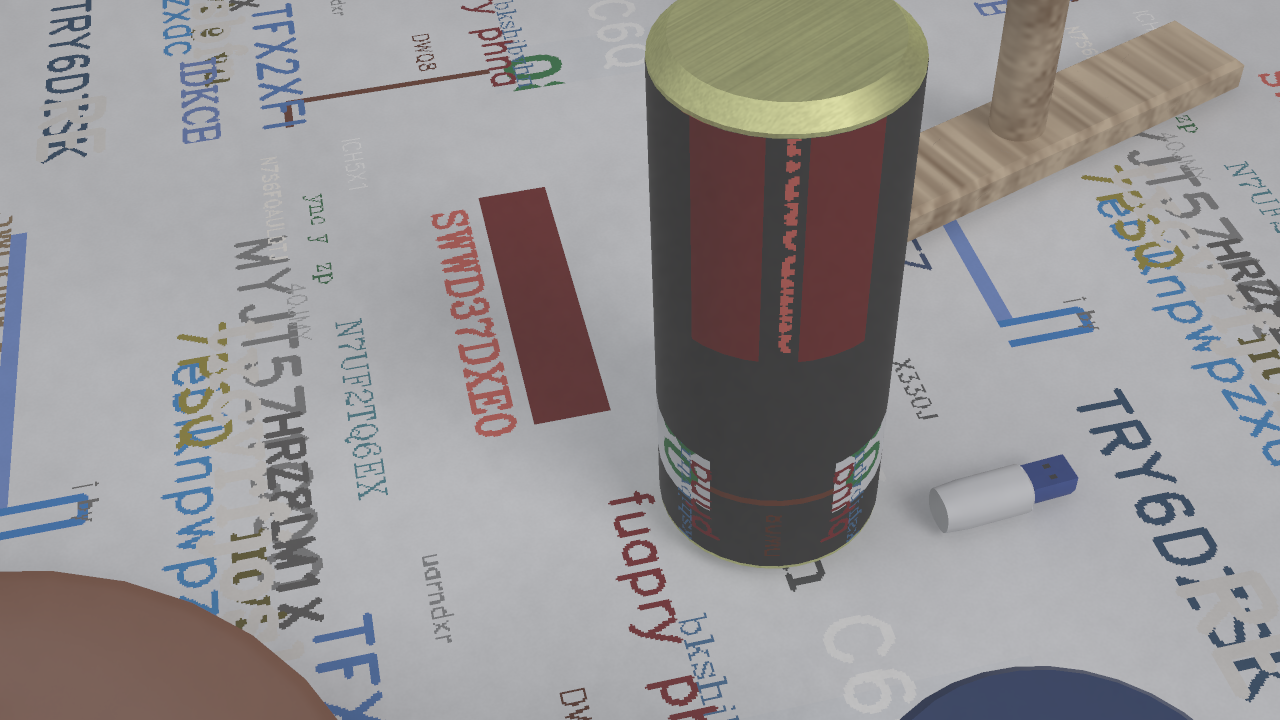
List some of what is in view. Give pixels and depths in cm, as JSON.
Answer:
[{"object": "plug", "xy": [1000, 493], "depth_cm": 37.1}]

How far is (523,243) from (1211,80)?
0.716ft

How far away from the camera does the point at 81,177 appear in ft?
1.585

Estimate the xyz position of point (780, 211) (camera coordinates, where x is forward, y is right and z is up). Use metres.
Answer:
(0.288, 0.026, 0.027)

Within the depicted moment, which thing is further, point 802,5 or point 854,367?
point 854,367

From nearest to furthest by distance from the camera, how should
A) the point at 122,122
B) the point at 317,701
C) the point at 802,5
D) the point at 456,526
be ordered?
the point at 802,5, the point at 317,701, the point at 456,526, the point at 122,122

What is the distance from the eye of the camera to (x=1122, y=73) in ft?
1.587

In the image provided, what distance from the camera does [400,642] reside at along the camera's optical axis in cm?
35.9

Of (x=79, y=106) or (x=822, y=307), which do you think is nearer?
(x=822, y=307)

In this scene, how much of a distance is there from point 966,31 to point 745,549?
238 millimetres

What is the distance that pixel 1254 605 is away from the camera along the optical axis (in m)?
0.359

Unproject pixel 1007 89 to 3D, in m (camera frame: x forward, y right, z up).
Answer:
(0.451, 0.106, 0.078)

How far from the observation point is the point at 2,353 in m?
0.430

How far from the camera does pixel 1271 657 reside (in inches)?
13.74

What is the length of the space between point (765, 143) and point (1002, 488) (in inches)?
5.22

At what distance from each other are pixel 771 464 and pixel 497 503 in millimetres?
81

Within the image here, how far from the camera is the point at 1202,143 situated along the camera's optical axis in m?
0.477

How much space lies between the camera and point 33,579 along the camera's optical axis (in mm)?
348
